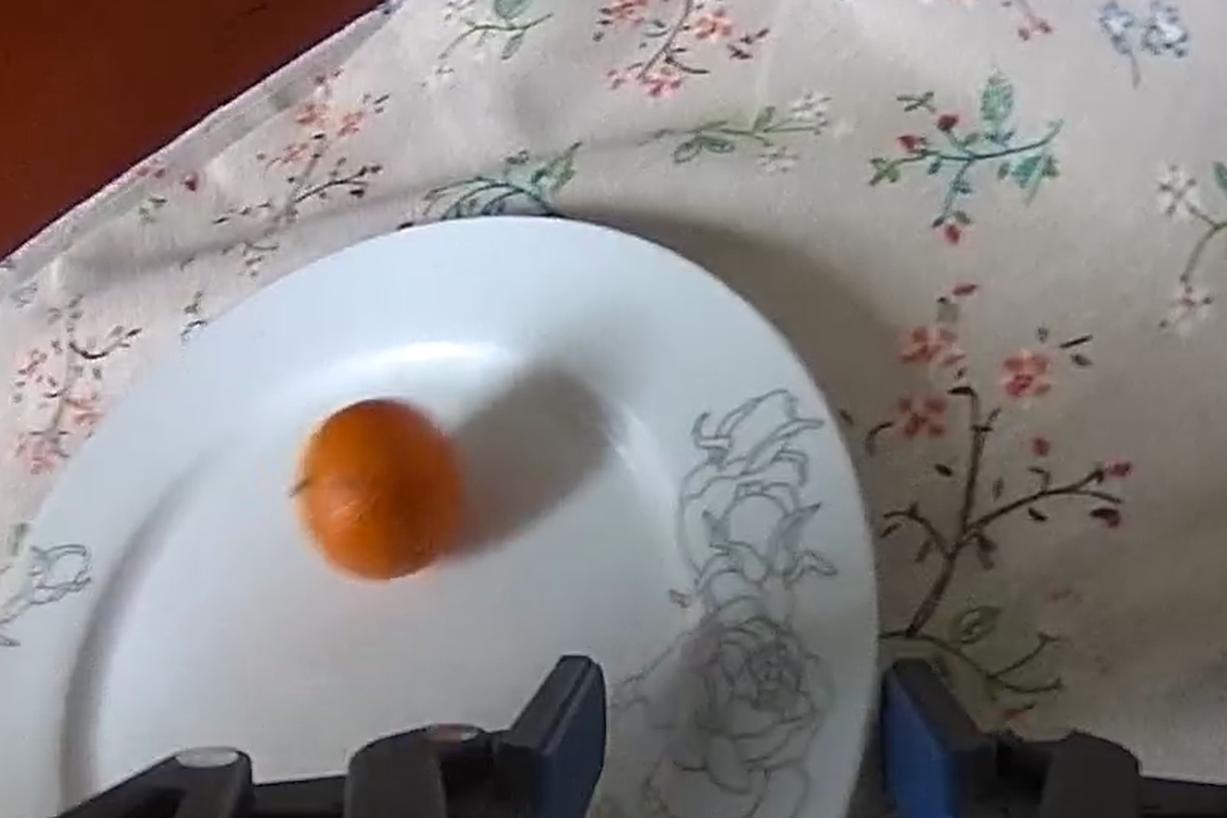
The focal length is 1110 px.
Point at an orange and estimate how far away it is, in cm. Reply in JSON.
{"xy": [378, 493], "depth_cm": 18.7}
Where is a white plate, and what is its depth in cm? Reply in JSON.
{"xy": [660, 480], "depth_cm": 19.6}
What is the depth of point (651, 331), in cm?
21.0
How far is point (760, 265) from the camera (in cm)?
22.7
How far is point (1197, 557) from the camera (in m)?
0.165
